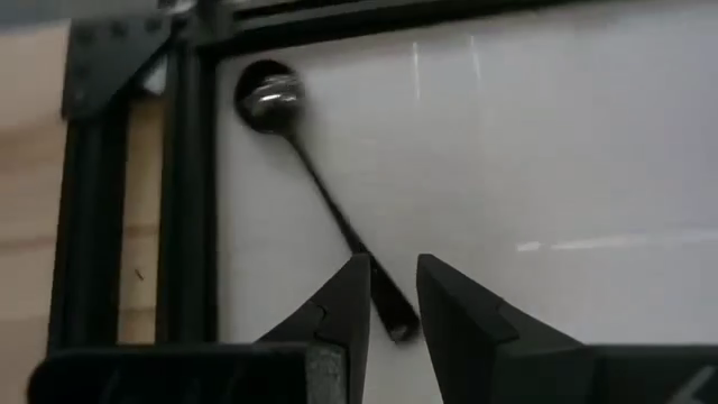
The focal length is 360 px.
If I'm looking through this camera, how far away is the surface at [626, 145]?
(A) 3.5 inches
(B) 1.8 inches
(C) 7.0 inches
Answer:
C
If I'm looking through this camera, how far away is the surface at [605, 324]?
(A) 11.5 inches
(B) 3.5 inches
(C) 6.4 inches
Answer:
C
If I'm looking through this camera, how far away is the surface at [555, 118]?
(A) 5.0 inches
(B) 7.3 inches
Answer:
B
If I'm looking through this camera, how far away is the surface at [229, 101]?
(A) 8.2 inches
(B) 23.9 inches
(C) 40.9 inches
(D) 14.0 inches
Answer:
A
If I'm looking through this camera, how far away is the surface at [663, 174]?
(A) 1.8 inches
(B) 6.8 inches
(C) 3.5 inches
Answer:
B
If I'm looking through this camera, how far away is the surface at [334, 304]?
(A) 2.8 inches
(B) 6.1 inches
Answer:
A
